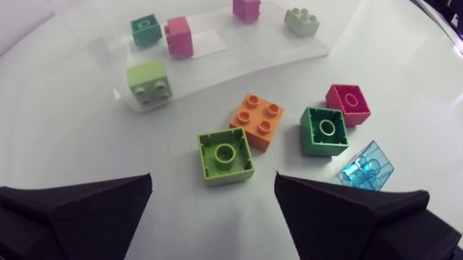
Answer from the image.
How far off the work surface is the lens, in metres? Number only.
0.144
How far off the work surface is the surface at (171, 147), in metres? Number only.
0.000
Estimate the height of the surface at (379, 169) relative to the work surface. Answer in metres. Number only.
0.021
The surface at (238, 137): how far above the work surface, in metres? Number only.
0.017
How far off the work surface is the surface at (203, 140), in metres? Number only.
0.019
